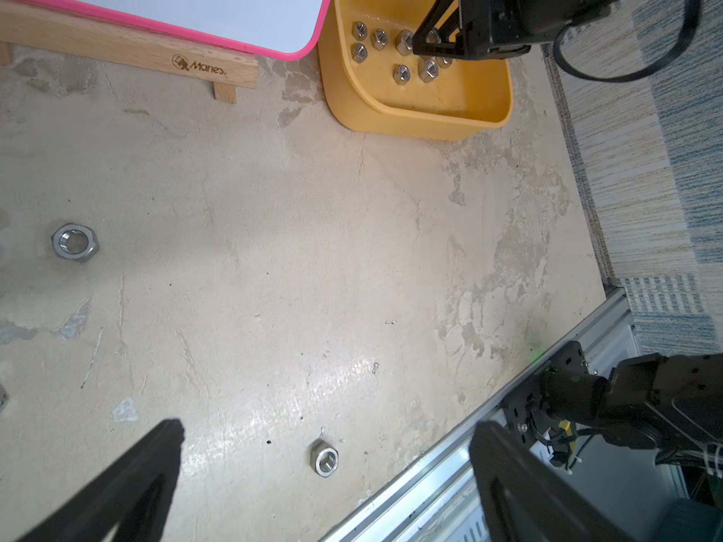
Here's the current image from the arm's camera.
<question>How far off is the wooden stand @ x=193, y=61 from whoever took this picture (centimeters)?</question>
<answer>Roughly 20.1 centimeters.</answer>
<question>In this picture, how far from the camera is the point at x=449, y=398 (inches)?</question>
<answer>Its depth is about 15.0 inches.</answer>
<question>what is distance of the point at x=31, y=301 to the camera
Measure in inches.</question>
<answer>I'd say 7.3 inches.</answer>
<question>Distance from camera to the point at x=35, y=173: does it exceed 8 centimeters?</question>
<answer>yes</answer>
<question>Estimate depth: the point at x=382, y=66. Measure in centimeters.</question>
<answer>About 36.2 centimeters from the camera.</answer>
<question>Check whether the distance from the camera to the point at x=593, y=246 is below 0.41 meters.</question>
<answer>no</answer>
